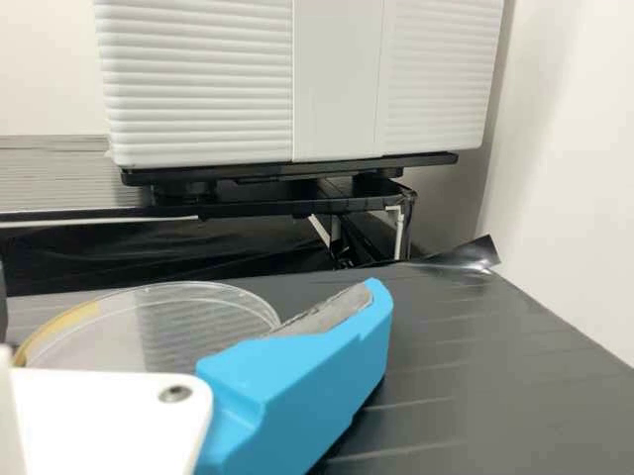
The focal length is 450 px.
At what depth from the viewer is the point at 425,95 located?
14.98 inches

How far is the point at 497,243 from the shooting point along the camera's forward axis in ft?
1.46

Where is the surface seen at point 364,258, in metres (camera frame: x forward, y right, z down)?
(0.592, 0.063, 0.029)

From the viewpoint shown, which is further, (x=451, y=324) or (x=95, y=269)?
(x=95, y=269)

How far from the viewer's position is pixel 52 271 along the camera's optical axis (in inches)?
27.56

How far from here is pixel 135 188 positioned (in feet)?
1.46

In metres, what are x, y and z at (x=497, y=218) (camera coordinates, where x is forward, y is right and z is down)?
(0.441, 0.178, -0.018)

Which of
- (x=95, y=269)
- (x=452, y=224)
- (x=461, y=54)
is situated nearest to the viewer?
(x=461, y=54)

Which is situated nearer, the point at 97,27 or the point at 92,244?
the point at 97,27

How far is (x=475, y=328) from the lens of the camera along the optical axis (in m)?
0.19

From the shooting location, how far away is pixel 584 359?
6.59 inches

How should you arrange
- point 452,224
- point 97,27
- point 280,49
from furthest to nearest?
1. point 452,224
2. point 280,49
3. point 97,27

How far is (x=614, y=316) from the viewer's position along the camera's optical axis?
0.33 m

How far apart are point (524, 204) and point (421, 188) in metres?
0.18

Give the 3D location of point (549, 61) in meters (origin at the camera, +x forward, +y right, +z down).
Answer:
(0.358, 0.186, -0.140)

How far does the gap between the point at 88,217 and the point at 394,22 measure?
11.47 inches

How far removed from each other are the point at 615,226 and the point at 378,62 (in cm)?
21.0

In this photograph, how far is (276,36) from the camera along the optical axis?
0.32 meters

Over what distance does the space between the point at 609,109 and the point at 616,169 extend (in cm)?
4.2

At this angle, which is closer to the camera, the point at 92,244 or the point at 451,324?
the point at 451,324

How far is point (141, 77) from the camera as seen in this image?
29.2cm

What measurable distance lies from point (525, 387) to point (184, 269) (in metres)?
0.62

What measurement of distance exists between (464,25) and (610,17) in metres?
0.11
